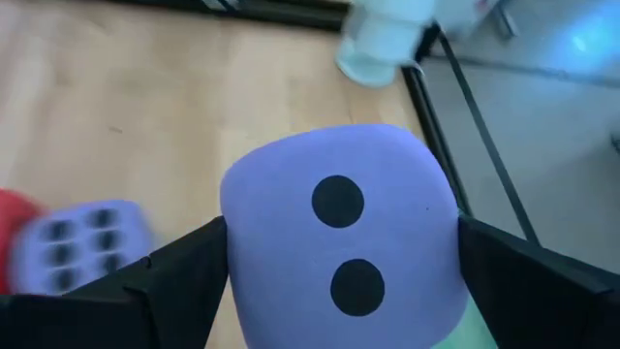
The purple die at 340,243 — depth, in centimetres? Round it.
9 cm
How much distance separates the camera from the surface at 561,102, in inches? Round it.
83 in
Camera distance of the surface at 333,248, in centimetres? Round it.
9 cm
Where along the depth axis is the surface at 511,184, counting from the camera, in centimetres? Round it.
165 cm
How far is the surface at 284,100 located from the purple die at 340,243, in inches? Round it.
14 in
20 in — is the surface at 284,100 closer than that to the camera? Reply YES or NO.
YES
